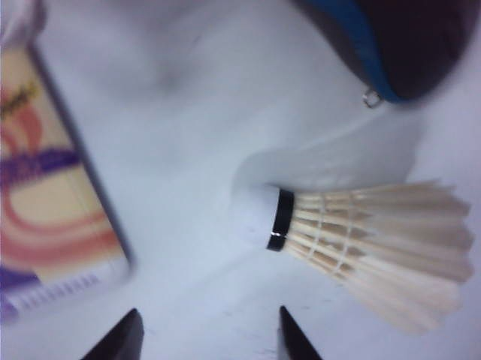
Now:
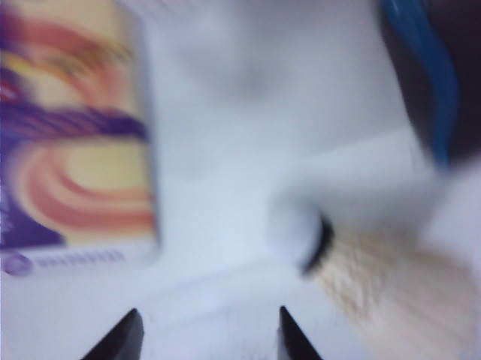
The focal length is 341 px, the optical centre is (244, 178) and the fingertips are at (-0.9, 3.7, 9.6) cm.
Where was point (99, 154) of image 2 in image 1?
[38, 191]
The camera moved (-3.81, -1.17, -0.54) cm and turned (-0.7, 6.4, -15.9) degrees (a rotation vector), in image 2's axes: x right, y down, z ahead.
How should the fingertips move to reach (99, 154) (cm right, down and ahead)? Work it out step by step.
Same point in image 1: (38, 191)
Lens distortion: small
Without the rotation = (38, 191) rotated by (0.7, -6.4, 15.9) degrees = (-12, 121)
Disparity in x = -12 - 99 = -111 px
Pixels from centre = -12 - 244 = -256 px
Depth = (focal length * move right - pixels from centre * move ahead) / disparity = (341 * (-3.81) - (-256) * (-0.54)) / (-111) = (-1299.21 - 138.24) / (-111) = -1437.45 / (-111) = 13.0 cm
Right of the camera = (x - centre x) * depth / focal length = (99 - 244) * 13.0 / 341 = -5.5 cm
Down from the camera = (y - centre y) * depth / focal length = (154 - 178) * 13.0 / 341 = -0.9 cm
Offset = (right, down, depth) - fingertips = (-5.5, -0.9, 13.0) - (-0.9, 3.7, 9.6) = (-4.6, -4.6, 3.4) cm
Between the fingers? no
